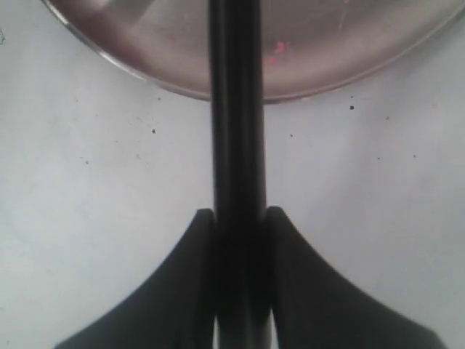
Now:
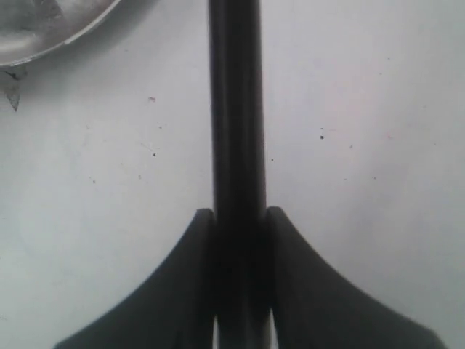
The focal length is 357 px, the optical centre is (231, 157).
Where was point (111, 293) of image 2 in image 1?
[110, 283]
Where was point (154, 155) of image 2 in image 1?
[153, 131]
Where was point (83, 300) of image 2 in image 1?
[81, 290]
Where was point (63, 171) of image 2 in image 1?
[52, 150]
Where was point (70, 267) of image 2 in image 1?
[65, 254]
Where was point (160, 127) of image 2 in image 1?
[158, 99]
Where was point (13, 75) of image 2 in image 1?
out of view
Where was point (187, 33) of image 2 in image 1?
out of view
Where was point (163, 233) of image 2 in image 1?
[165, 219]
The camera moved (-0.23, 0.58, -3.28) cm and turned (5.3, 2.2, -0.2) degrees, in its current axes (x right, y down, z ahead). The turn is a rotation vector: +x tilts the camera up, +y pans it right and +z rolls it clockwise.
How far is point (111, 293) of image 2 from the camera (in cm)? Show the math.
Match in image 1: (110, 283)
Lens distortion: small
Without the rotation = (110, 283) rotated by (-5.3, -2.2, 0.2) degrees = (89, 323)
Shift in y = 323 − 293 = 30 px
Pixels from centre = 323 − 157 = 166 px
Depth = (focal length × move down − pixels from centre × move ahead) / shift = (357 × 0.58 − 166 × (-3.28)) / 30 = (207.06 − (-544.48)) / 30 = 751.54 / 30 = 25.1 cm
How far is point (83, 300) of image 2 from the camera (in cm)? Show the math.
Match in image 1: (81, 290)
Lens distortion: small
Without the rotation = (81, 290) rotated by (-5.3, -2.2, 0.2) degrees = (58, 331)
Shift in y = 331 − 300 = 31 px
Pixels from centre = 331 − 157 = 174 px
Depth = (focal length × move down − pixels from centre × move ahead) / shift = (357 × 0.58 − 174 × (-3.28)) / 31 = (207.06 − (-570.72)) / 31 = 777.78 / 31 = 25.1 cm
